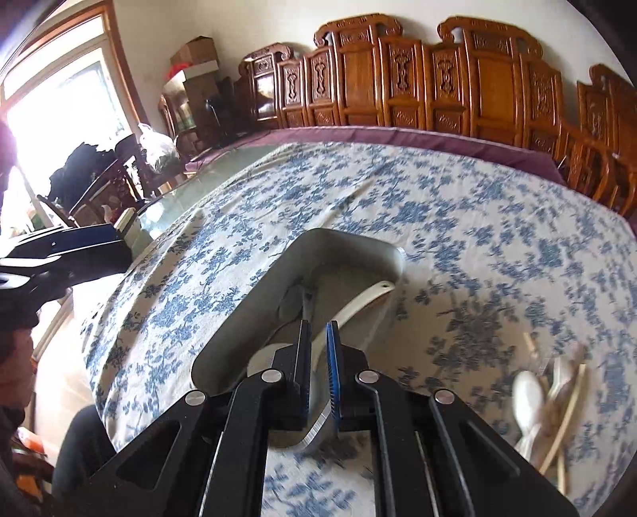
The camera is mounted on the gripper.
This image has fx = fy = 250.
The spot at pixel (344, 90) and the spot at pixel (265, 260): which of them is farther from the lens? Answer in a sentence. Between the spot at pixel (344, 90) and the spot at pixel (265, 260), the greater distance from the camera belongs to the spot at pixel (344, 90).
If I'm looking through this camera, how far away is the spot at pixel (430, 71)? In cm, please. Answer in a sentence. The spot at pixel (430, 71) lies at roughly 77.1 centimeters from the camera.
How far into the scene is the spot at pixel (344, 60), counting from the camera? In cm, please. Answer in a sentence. The camera sees the spot at pixel (344, 60) at a depth of 96.1 centimeters.
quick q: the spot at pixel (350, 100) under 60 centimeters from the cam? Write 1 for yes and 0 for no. 0
